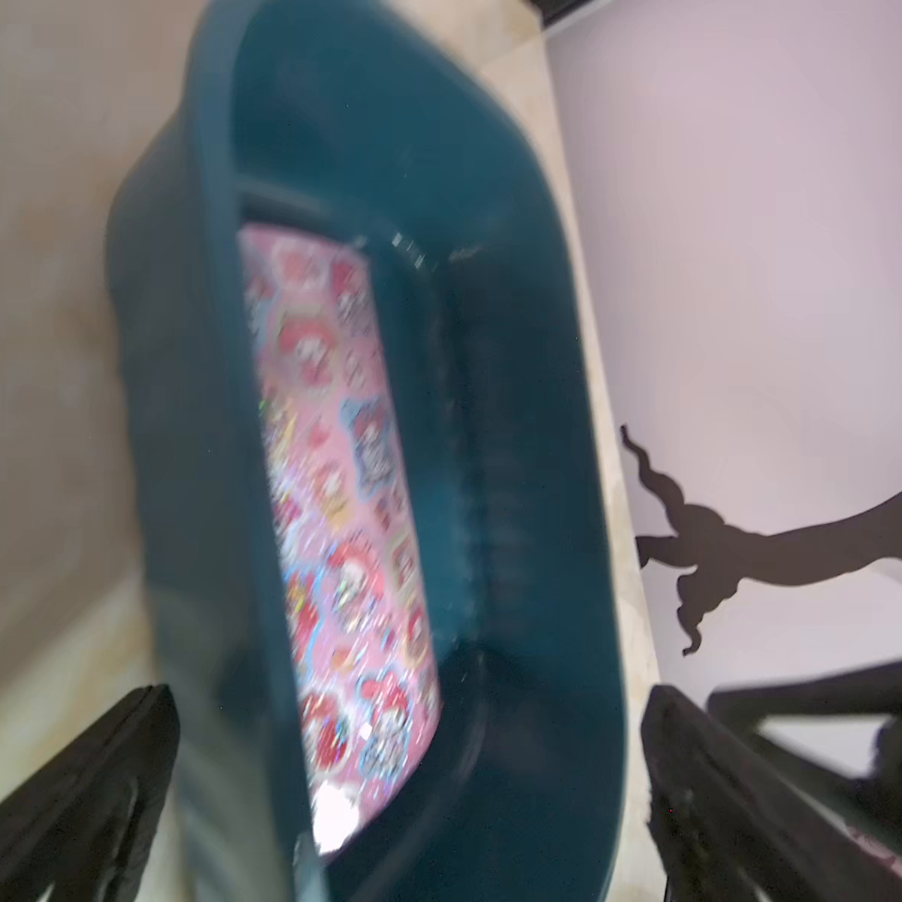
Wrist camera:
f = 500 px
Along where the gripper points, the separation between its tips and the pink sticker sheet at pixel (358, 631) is 5.7 cm.
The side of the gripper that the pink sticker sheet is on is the left.
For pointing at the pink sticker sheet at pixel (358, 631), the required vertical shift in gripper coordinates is down.
